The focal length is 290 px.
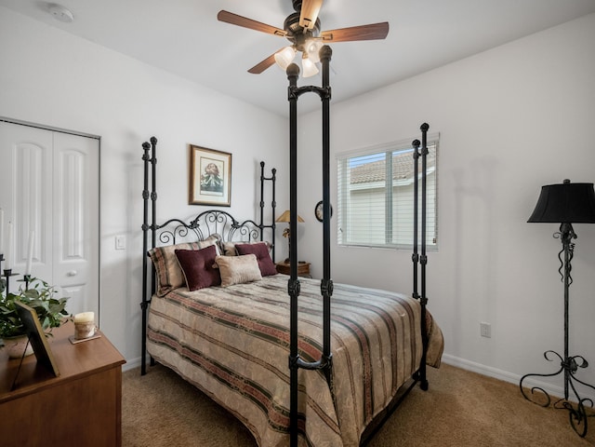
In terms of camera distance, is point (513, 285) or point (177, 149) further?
point (177, 149)

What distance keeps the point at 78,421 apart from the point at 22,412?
0.20 meters

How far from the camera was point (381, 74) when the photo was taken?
9.68 ft

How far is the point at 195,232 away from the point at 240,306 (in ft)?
4.72

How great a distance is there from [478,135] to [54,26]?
11.9 ft

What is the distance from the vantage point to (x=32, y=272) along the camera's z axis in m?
2.15

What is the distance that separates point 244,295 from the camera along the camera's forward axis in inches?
88.8

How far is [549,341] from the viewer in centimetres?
227

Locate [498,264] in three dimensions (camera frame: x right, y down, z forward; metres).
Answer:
(1.76, 0.36, 2.50)

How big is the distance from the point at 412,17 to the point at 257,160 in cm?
228

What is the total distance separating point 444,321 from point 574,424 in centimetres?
106

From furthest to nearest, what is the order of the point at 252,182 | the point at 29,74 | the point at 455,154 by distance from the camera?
1. the point at 252,182
2. the point at 455,154
3. the point at 29,74

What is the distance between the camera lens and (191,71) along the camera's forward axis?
2893 millimetres

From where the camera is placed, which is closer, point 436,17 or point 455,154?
point 436,17

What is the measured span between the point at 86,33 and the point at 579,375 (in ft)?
15.3

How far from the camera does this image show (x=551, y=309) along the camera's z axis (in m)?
2.27

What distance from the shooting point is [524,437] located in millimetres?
1752

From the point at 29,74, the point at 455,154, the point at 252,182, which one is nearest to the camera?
the point at 29,74

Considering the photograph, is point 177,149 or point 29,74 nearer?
point 29,74

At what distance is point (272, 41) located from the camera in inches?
95.1

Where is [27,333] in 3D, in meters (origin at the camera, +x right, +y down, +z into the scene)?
(-1.11, 0.45, 1.17)

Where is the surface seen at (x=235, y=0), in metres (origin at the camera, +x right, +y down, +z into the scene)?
(-0.43, -1.53, 1.96)

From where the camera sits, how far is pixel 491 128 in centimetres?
254
